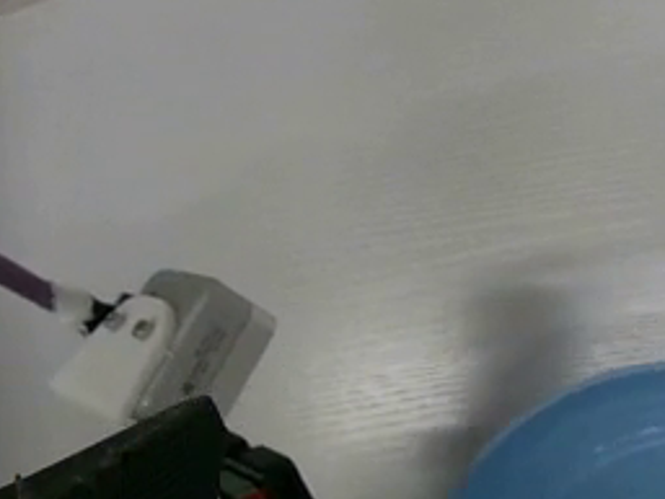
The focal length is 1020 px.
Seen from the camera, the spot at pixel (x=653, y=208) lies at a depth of 37.0 centimeters.
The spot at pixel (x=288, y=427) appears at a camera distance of 44.5 centimeters.
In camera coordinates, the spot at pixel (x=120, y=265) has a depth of 50.0 centimeters.
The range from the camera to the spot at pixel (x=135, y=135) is 50.3 centimeters.
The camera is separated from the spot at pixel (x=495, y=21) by 41.2 centimeters.
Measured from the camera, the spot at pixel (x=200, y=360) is 28.1 centimeters away.
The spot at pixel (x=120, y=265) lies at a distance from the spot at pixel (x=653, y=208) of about 25.3 centimeters.
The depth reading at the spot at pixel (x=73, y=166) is 52.1 centimeters.
